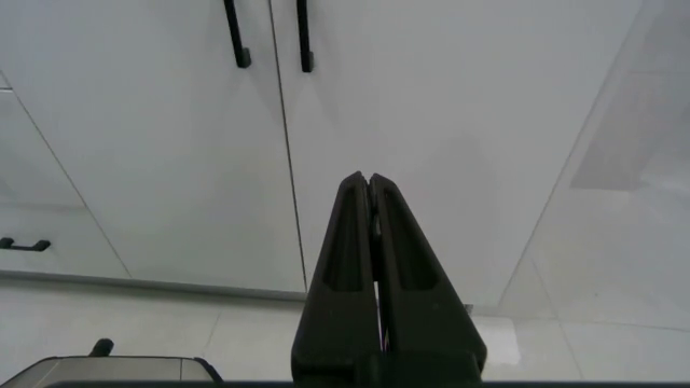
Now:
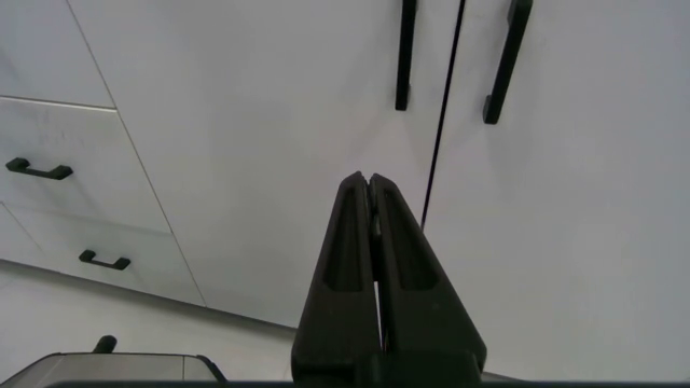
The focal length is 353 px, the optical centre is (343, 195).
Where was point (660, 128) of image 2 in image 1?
[422, 67]
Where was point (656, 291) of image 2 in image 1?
[468, 202]
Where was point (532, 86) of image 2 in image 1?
[328, 41]
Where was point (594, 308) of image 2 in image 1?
[432, 224]
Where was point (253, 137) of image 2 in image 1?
[136, 104]
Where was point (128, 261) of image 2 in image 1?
[48, 243]
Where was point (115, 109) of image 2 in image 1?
[11, 89]
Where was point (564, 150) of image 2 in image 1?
[366, 90]
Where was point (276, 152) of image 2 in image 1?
[158, 115]
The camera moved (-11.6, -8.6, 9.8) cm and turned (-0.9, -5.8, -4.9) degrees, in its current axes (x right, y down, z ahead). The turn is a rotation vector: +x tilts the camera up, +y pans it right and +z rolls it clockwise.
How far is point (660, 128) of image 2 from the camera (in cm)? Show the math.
Same point in image 1: (422, 67)
Lens distortion: small
With the camera's turn undone = (422, 67) rotated by (0.9, 5.8, 4.9) degrees = (473, 66)
Disparity in x = 473 - 660 = -187 px
Pixels from centre = 473 - 343 = 130 px
Depth = (focal length * move right - pixels from centre * move ahead) / disparity = (353 * (-11.6) - 130 * 9.8) / (-187) = (-4094.8 - 1274) / (-187) = -5368.8 / (-187) = 28.7 cm
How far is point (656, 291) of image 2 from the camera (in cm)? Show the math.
Same point in image 1: (468, 202)
Lens distortion: small
With the camera's turn undone = (468, 202) rotated by (0.9, 5.8, 4.9) degrees = (509, 209)
Disparity in x = 509 - 656 = -147 px
Pixels from centre = 509 - 343 = 166 px
Depth = (focal length * move right - pixels from centre * move ahead) / disparity = (353 * (-11.6) - 166 * 9.8) / (-147) = (-4094.8 - 1626.8) / (-147) = -5721.6 / (-147) = 38.9 cm
